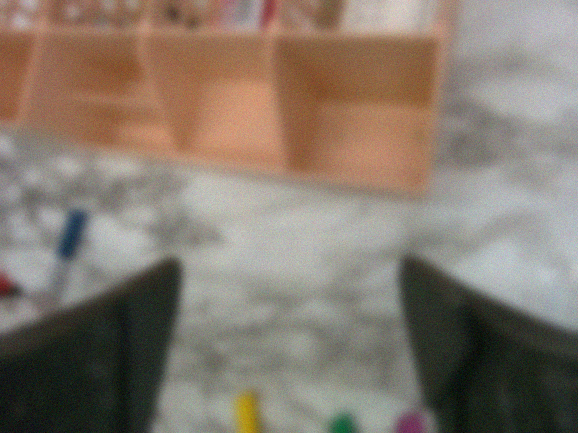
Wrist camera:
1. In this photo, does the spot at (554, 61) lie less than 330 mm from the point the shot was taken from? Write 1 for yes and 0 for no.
1
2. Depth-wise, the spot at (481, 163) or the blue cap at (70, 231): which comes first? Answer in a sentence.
Of the spot at (481, 163) and the blue cap at (70, 231), the one in front from the camera's view is the spot at (481, 163).
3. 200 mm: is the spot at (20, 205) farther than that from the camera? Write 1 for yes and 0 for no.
1
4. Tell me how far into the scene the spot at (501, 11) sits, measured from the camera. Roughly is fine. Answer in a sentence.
Looking through the camera, the spot at (501, 11) is about 252 mm away.
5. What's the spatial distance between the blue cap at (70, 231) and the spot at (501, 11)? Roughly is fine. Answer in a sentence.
The spot at (501, 11) lies at a distance from the blue cap at (70, 231) of about 351 mm.
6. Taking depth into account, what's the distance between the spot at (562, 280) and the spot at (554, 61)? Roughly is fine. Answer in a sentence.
The spot at (562, 280) and the spot at (554, 61) sit about 130 mm from each other.
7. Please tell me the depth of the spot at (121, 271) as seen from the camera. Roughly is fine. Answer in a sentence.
Seen from the camera, the spot at (121, 271) lies at a depth of 328 mm.
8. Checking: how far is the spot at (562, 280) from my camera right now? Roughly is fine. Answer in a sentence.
The spot at (562, 280) has a depth from the camera of 224 mm.
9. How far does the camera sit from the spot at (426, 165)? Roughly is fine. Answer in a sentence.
Along the camera's viewing axis, the spot at (426, 165) is 211 mm out.
